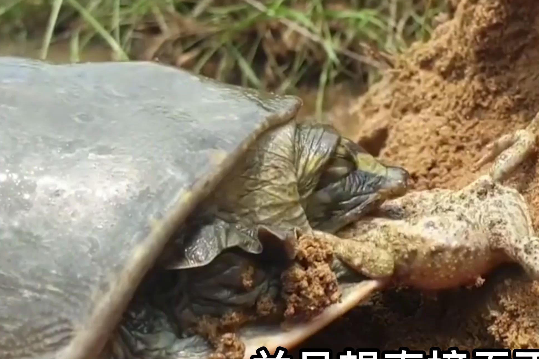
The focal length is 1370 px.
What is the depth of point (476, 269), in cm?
44.3
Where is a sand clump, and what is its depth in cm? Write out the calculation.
Position in the image: (309, 280)
Endpoints: (302, 319), (316, 238)
Apparent span = sqrt((316 - 302)**2 + (319 - 238)**2) = 82 px
Actual span ~ 2.5 cm
Depth = focal length * actual span / apparent span = 1370 * 2.5 / 82 = 41.8 cm
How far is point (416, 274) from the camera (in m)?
0.442
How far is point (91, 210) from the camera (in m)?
0.387
